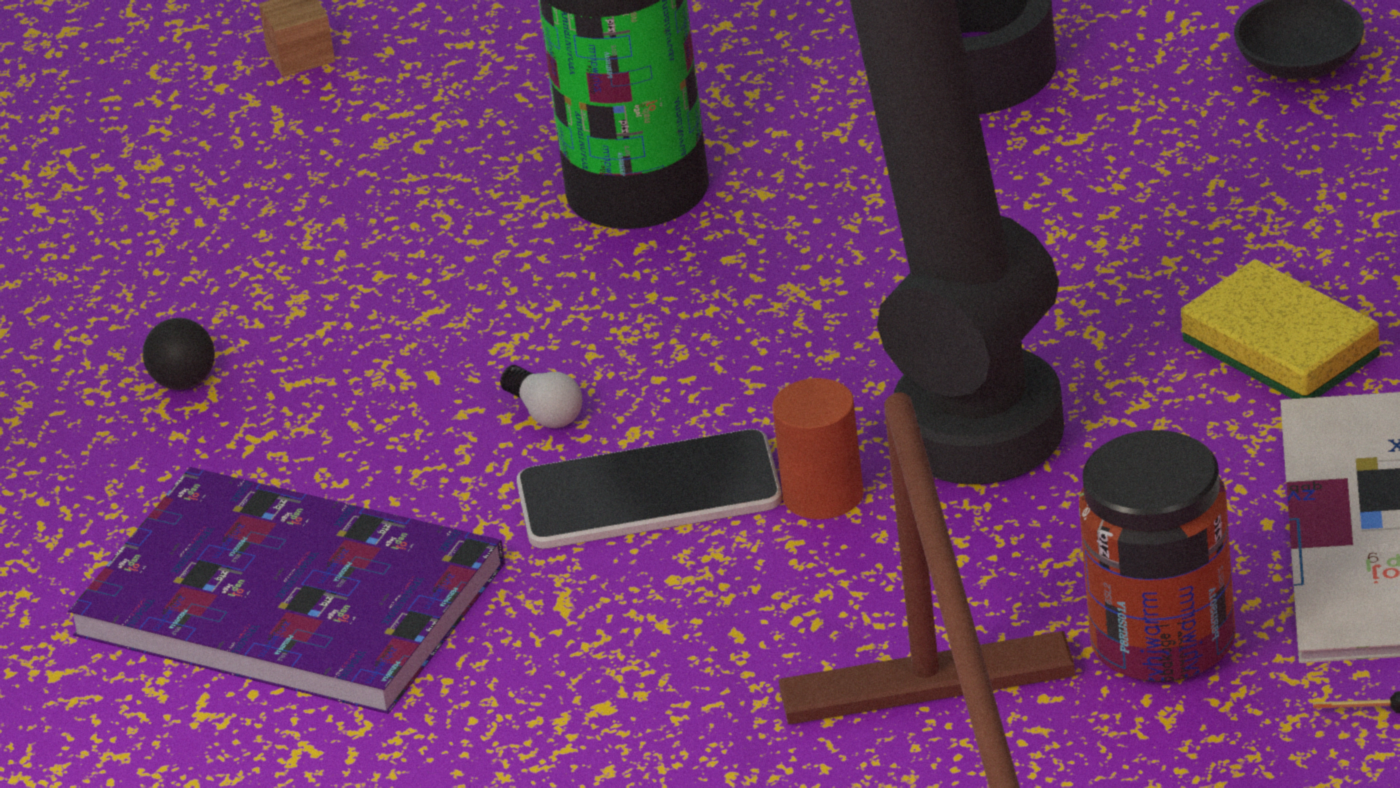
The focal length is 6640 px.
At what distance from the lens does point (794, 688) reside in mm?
3638

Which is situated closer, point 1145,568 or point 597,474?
point 1145,568

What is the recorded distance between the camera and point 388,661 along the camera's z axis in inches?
144.95

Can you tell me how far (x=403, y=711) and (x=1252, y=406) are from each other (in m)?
0.529

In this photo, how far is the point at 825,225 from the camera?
3999 millimetres

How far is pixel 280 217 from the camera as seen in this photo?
13.331 ft

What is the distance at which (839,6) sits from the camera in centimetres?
418.5

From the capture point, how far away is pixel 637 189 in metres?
3.999

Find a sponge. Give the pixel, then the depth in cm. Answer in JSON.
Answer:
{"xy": [1280, 331], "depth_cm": 382.9}

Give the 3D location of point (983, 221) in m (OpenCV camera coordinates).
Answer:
(0.158, -0.096, 3.708)

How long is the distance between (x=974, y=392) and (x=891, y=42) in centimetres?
23.7

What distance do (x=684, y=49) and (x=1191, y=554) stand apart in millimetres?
562

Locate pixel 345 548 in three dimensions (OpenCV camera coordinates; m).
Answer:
(-0.201, 0.088, 3.766)

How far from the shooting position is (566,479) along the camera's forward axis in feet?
12.509

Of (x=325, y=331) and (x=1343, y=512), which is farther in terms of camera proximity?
(x=325, y=331)

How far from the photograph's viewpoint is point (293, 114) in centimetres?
415.0

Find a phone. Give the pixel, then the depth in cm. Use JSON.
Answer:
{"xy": [648, 488], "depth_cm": 379.8}

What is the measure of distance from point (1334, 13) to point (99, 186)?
0.770 m
